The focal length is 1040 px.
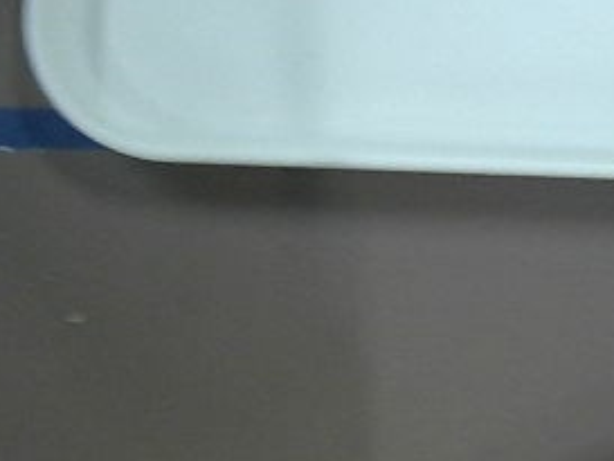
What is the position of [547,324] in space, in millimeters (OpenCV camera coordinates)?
(59, 23, 251)

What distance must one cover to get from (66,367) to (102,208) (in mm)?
39

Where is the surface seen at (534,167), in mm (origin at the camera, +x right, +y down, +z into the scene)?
(55, -15, 250)

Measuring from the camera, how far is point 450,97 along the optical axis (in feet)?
0.836

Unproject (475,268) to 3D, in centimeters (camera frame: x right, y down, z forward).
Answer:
(4.1, 0.9, 25.4)

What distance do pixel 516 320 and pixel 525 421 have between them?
2.5 cm

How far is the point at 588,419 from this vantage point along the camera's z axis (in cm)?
24.8

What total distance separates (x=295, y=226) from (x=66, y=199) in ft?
0.182

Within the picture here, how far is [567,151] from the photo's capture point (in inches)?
9.88

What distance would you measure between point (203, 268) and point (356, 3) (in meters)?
0.075

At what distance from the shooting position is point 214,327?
0.835ft

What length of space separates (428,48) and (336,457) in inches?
4.03

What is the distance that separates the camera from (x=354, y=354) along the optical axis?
9.94 inches

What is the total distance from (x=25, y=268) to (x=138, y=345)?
0.107ft

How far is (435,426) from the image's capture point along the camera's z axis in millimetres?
250

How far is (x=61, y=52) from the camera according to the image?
257 millimetres

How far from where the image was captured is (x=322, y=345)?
0.830ft

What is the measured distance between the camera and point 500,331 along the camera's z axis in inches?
9.90
